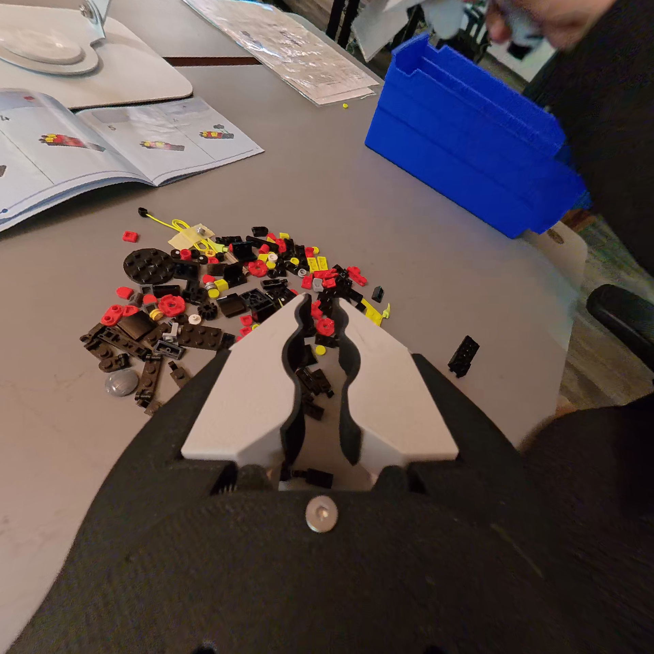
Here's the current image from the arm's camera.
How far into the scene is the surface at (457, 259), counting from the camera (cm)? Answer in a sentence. Its depth is about 34.0 centimetres.
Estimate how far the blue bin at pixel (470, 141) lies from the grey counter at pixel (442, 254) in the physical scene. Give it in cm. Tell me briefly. About 14.9 centimetres.
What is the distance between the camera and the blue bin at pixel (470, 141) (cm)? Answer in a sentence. I'd say 34.2 centimetres.
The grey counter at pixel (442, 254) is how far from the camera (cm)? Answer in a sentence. It's roughly 33.5 centimetres from the lens.
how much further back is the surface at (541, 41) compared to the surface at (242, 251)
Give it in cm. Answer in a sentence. It's 4.2 centimetres farther away.
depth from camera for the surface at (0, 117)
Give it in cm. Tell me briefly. Roughly 19.3 centimetres from the viewpoint.
